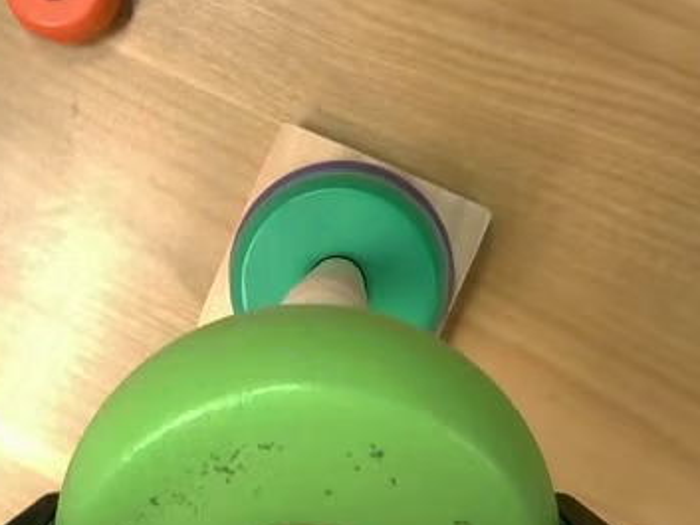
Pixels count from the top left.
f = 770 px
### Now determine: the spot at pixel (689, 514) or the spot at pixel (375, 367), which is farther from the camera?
The spot at pixel (689, 514)

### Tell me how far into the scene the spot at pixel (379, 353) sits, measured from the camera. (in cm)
Around 7.9 centimetres

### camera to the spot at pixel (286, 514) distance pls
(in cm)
Around 7.7 centimetres

